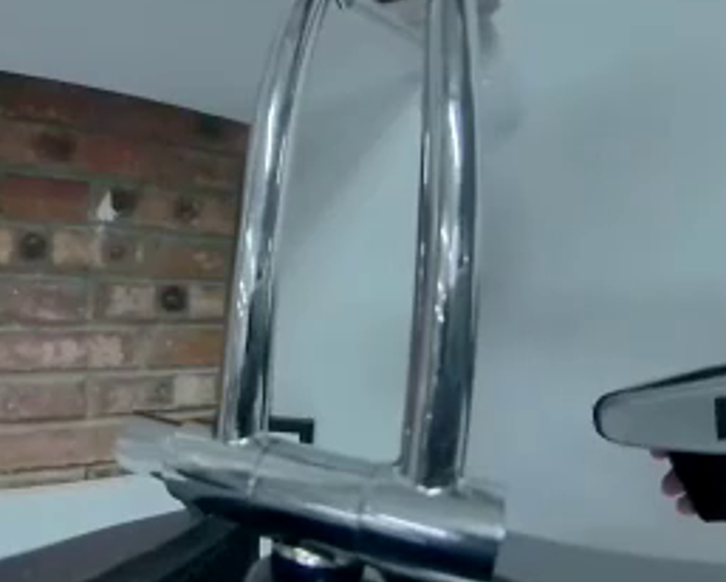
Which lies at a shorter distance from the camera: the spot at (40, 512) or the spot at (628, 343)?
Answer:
the spot at (40, 512)
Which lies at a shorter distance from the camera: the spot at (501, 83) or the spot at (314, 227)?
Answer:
the spot at (314, 227)
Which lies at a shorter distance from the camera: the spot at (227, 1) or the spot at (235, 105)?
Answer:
the spot at (227, 1)
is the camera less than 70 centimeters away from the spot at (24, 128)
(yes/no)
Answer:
yes
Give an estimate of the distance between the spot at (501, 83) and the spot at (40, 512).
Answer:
88 centimeters
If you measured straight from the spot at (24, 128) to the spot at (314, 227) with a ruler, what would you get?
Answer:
35 centimeters
